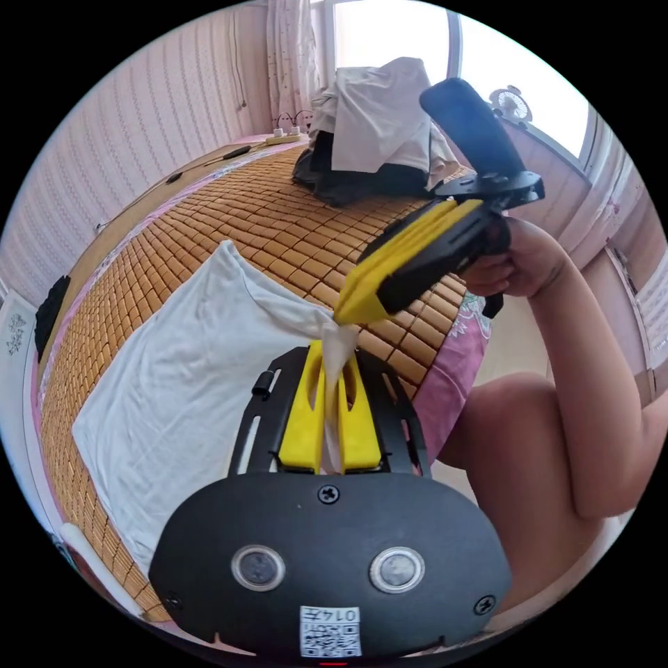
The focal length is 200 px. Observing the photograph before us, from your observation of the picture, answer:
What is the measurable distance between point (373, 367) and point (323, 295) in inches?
5.63

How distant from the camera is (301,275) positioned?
0.235 meters

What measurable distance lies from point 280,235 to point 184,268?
176 mm

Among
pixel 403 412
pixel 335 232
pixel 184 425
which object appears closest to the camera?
pixel 403 412

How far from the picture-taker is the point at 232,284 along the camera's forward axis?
0.222 m

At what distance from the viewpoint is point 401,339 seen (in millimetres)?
199

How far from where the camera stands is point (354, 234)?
0.270 m

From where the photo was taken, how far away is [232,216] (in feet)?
1.048

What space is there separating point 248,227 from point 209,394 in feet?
0.940

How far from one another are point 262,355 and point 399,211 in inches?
13.24

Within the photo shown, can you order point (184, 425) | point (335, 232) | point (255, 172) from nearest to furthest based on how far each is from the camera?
point (184, 425), point (335, 232), point (255, 172)

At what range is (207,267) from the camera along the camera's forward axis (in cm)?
24.2

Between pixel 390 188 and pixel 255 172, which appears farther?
pixel 255 172

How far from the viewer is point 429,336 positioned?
200mm

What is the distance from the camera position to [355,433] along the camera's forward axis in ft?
0.226

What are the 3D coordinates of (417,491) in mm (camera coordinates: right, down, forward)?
(24, 44, 45)

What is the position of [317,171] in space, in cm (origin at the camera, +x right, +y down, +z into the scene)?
(-3.9, -34.3, 30.8)

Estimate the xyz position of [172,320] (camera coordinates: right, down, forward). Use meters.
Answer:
(-0.223, -0.028, 0.209)

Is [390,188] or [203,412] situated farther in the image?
[390,188]

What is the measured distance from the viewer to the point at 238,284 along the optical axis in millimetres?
223

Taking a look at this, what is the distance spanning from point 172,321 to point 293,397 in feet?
0.800

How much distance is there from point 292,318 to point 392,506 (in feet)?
0.621
